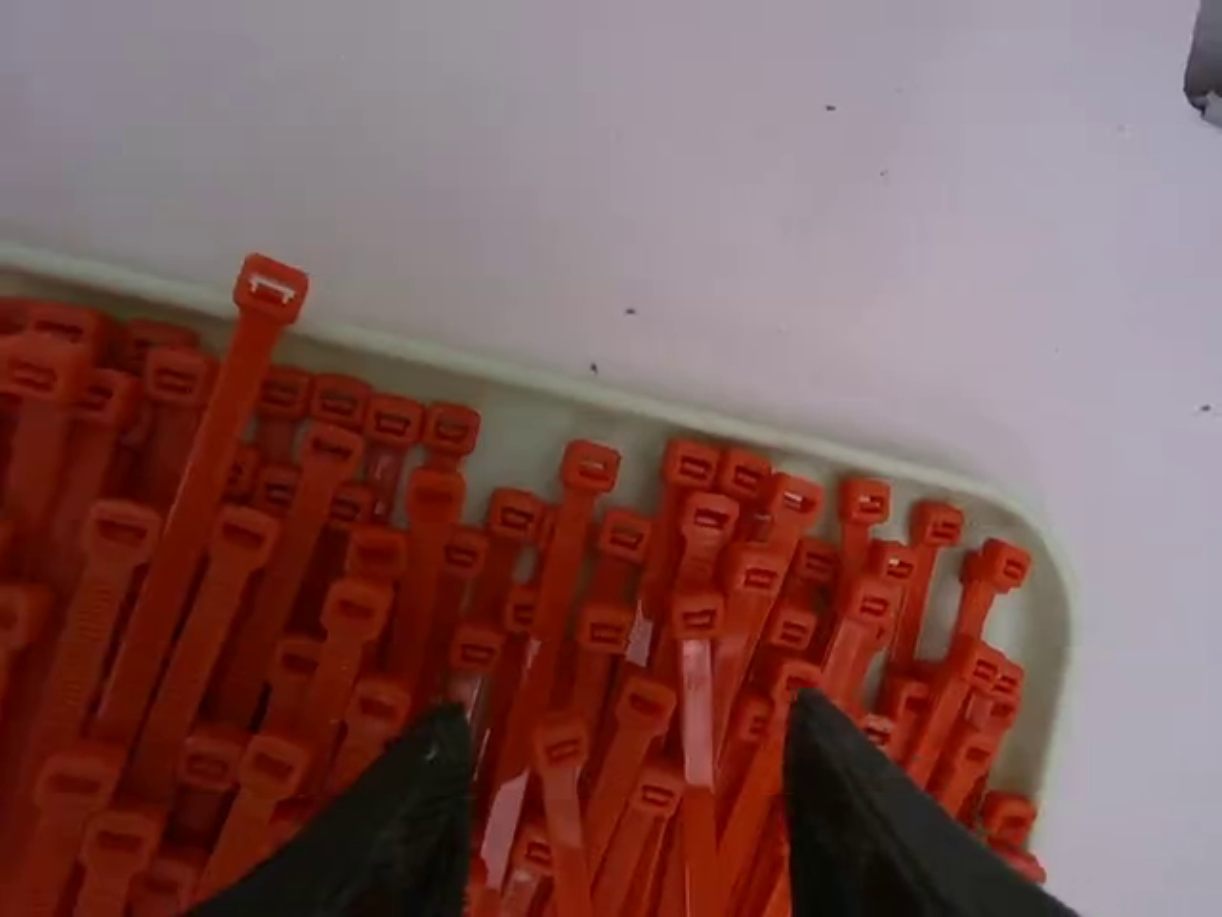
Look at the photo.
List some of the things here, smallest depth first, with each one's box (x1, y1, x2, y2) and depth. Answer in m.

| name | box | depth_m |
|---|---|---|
| red cable tie | [4, 741, 124, 917] | 0.104 |
| red cable tie | [74, 804, 166, 917] | 0.108 |
| red cable tie | [92, 254, 307, 745] | 0.110 |
| red cable tie | [130, 348, 218, 512] | 0.113 |
| red cable tie | [195, 732, 309, 904] | 0.114 |
| red cable tie | [124, 504, 279, 804] | 0.115 |
| red cable tie | [296, 577, 393, 789] | 0.118 |
| red cable tie | [262, 634, 323, 732] | 0.120 |
| red cable tie | [533, 714, 594, 917] | 0.121 |
| red cable tie | [325, 674, 411, 795] | 0.121 |
| red cable tie | [254, 365, 313, 464] | 0.121 |
| red cable tie | [216, 424, 363, 728] | 0.123 |
| red cable tie | [307, 373, 372, 432] | 0.124 |
| red cable tie | [363, 394, 424, 522] | 0.127 |
| red cable tie | [422, 403, 481, 472] | 0.131 |
| red cable tie | [592, 762, 685, 917] | 0.131 |
| white plastic tray | [0, 243, 1071, 795] | 0.136 |
| red cable tie | [718, 659, 821, 900] | 0.137 |
| red cable tie | [955, 539, 1031, 638] | 0.147 |
| red cable tie | [890, 501, 964, 669] | 0.155 |

